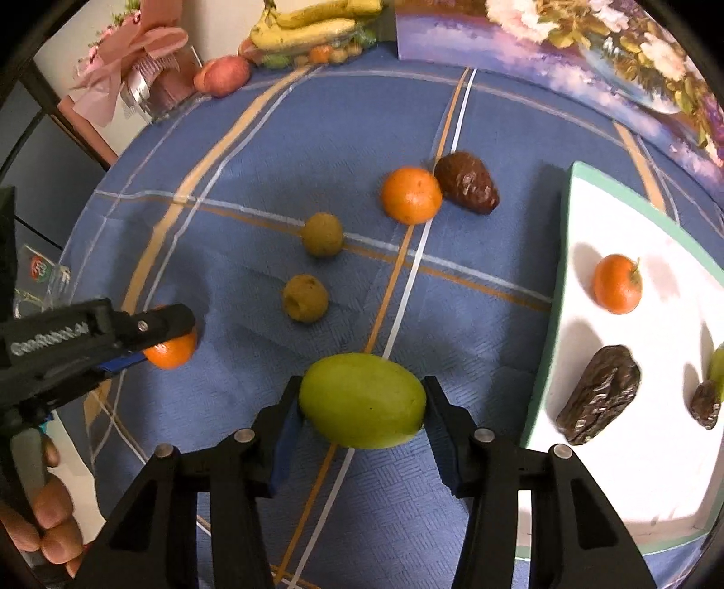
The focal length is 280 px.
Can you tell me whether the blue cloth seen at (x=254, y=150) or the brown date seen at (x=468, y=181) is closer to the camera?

brown date

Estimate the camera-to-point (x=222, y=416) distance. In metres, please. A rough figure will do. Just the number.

0.15

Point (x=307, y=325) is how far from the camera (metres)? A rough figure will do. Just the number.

0.15

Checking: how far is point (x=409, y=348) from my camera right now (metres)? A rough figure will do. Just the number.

0.14

